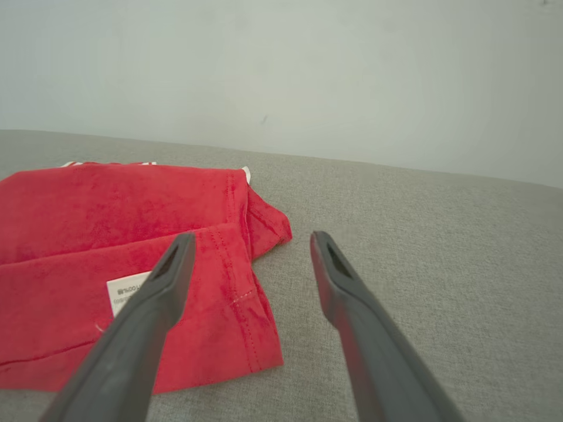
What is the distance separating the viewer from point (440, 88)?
1.565 ft

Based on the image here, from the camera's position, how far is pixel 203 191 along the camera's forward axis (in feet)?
0.727

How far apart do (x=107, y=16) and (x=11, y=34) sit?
23.4cm

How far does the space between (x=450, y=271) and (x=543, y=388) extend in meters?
0.091

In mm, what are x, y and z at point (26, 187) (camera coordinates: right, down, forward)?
(-161, -16, 169)

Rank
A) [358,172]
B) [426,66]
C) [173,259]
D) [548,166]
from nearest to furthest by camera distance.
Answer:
[173,259]
[358,172]
[426,66]
[548,166]

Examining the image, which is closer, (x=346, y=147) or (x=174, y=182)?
(x=174, y=182)

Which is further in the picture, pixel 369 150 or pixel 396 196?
pixel 369 150

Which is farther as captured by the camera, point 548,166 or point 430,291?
point 548,166

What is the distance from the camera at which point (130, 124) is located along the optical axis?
596mm

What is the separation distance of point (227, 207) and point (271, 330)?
0.331 ft

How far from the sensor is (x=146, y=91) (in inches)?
21.82

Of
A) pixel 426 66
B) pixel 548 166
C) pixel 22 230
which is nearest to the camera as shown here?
pixel 22 230

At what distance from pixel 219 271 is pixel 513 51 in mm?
530

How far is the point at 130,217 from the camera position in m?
0.183

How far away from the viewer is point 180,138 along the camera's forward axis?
59.4cm

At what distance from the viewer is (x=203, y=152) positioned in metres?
0.408

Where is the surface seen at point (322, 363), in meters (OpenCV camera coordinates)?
(0.025, 0.091, 0.166)

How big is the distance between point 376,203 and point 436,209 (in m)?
0.062

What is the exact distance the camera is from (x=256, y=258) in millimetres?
228

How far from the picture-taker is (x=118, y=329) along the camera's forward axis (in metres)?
0.066

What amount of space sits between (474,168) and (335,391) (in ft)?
1.695

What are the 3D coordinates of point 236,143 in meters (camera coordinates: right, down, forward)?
(-0.091, -0.134, 0.580)
